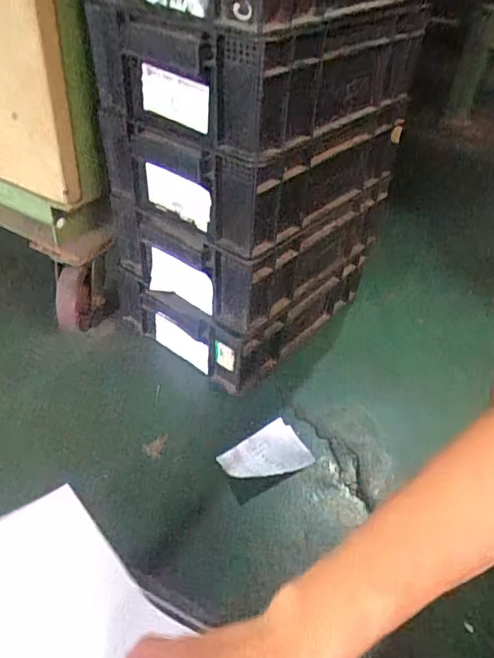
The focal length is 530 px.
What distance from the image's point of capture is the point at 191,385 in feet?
2.444

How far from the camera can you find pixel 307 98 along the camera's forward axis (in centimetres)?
56.9

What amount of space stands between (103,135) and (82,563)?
0.471 metres

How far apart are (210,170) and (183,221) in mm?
100

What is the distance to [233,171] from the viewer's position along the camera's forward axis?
0.525 m

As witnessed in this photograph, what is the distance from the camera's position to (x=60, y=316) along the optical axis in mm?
771

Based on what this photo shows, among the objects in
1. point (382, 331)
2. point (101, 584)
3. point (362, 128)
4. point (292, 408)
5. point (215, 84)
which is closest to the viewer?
point (101, 584)

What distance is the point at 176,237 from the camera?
2.055ft

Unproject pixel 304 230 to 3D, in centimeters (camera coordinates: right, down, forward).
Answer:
(6.9, -11.8, 63.3)

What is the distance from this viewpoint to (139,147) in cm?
58.4

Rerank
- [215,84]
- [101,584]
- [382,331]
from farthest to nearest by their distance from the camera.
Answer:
[382,331] → [215,84] → [101,584]

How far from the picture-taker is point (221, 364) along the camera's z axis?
28.20 inches

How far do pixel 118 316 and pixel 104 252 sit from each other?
0.103 metres

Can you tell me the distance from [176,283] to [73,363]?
0.207 meters

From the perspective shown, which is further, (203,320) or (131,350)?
(131,350)

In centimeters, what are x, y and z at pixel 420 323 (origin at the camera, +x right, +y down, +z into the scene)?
(30.3, -0.9, 91.8)

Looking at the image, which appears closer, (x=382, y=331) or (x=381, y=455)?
(x=381, y=455)

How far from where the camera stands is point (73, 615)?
0.342 metres

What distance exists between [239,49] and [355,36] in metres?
0.165

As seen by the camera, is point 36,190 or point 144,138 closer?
point 144,138

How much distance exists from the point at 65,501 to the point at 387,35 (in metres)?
0.575

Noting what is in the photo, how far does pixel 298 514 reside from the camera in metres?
0.606

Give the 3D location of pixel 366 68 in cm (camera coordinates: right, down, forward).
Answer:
(13.9, -30.2, 61.0)
